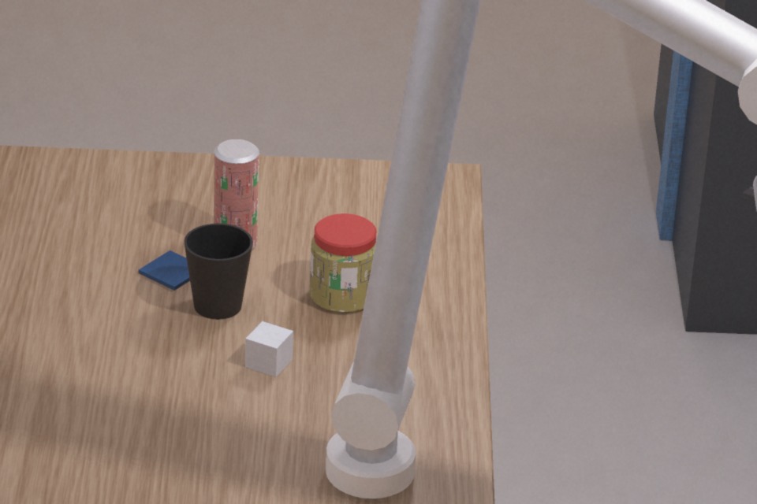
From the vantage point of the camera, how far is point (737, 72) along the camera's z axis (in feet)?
8.437

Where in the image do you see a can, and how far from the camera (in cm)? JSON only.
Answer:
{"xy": [236, 185], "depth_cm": 327.2}

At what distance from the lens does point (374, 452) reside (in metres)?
2.925

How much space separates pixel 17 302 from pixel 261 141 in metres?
1.914

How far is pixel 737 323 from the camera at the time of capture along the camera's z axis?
182.03 inches

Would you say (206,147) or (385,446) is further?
(206,147)

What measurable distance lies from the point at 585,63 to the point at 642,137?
0.963 ft

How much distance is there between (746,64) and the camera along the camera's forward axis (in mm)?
2565

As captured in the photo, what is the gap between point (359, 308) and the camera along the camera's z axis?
3.227m

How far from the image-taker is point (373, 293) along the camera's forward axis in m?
2.825

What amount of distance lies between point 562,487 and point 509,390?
0.262 meters

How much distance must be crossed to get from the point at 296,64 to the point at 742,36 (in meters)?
2.841

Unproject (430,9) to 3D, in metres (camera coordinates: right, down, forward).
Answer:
(0.050, -0.231, 2.632)

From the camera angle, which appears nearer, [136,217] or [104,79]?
[136,217]

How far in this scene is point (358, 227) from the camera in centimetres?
321.4

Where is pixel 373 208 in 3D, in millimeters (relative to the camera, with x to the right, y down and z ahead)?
(-6, -54, 3430)

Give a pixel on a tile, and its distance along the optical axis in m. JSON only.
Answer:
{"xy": [167, 270], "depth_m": 3.283}

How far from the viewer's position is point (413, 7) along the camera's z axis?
5579 mm

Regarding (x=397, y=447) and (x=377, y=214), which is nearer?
(x=397, y=447)
